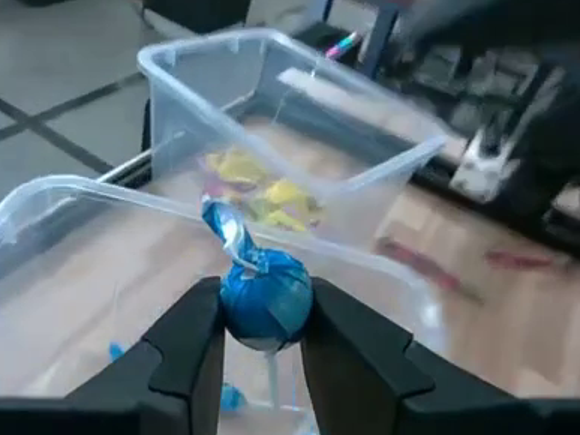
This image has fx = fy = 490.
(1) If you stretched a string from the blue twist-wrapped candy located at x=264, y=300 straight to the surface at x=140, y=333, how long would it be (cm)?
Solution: 33.2 centimetres
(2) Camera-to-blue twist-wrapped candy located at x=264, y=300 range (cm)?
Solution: 9.1 centimetres
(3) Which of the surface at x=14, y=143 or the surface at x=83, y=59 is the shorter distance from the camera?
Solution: the surface at x=14, y=143
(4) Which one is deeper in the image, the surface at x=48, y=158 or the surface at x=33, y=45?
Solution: the surface at x=33, y=45
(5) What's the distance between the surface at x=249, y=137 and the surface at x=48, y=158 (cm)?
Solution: 179.5 centimetres
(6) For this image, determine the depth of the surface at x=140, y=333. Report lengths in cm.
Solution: 39.0 centimetres
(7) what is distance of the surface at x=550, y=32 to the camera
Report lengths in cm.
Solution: 16.9 centimetres
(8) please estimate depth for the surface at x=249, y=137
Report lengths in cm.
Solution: 37.6 centimetres
